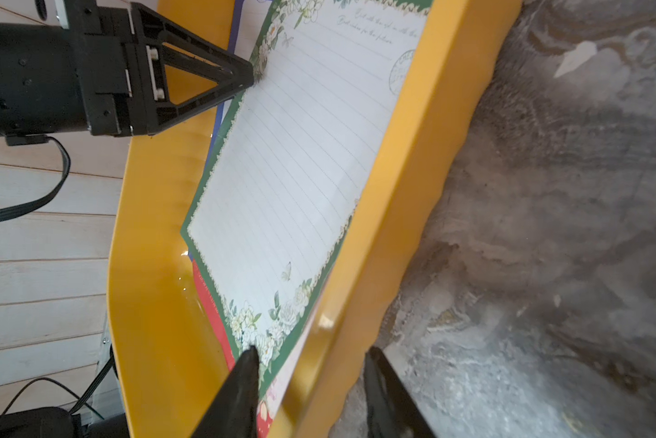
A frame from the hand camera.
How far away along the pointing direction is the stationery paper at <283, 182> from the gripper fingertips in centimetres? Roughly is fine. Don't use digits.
Twelve centimetres
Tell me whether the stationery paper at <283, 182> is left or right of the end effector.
Left
